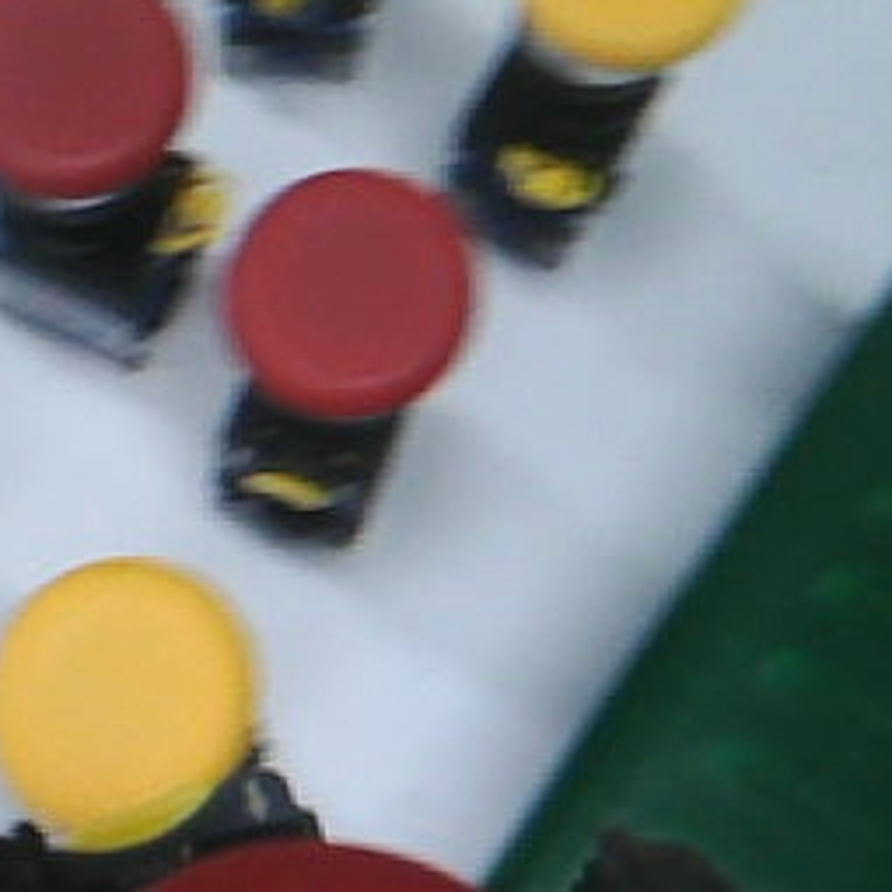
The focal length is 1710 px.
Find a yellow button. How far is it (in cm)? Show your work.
Position in the image: (117, 694)
Endpoints: (20, 795), (218, 598)
Size in the image = sqrt((218 - 20)^2 + (795 - 598)^2) = 279 px
True size ≈ 3.8 cm
Depth = focal length * true size / size in the image = 1710 * 3.8 / 279 = 23.3 cm
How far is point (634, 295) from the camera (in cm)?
33.0
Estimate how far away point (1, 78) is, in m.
0.252
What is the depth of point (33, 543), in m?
0.313
